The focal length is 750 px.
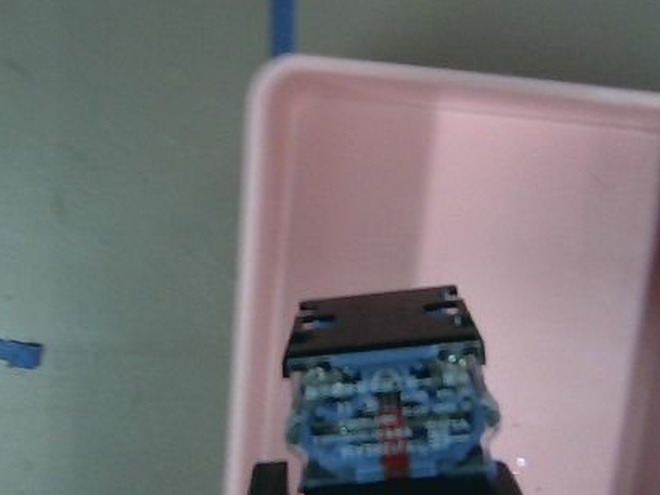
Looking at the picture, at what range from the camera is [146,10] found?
11.97 inches

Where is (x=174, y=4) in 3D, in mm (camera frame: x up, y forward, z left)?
(100, 304, 64)

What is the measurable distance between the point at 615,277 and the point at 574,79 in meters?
0.088

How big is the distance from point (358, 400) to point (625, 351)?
24.3 cm

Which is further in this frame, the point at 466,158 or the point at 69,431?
the point at 69,431

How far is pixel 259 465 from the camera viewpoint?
15.6cm

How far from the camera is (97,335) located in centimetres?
33.0

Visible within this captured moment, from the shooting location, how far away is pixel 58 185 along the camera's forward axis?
31.7 cm

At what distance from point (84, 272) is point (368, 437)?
23.0 centimetres

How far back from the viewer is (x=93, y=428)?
1.110 feet

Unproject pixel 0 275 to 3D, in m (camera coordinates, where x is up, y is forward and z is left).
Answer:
(-0.012, 0.323, 0.143)

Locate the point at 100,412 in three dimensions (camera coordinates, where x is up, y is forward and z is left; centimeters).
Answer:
(-7.5, 33.7, 10.4)

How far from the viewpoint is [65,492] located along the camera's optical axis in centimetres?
34.4

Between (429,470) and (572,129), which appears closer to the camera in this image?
(429,470)

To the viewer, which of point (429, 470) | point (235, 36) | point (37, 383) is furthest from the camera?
point (37, 383)

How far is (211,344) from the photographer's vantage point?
33.3 cm

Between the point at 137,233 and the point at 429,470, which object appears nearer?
the point at 429,470

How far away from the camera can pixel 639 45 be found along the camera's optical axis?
12.35 inches

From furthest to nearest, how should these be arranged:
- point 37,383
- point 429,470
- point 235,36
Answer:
point 37,383 → point 235,36 → point 429,470

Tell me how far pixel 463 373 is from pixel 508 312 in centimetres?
20.6

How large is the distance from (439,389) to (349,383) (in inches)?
0.61

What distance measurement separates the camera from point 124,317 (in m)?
0.329
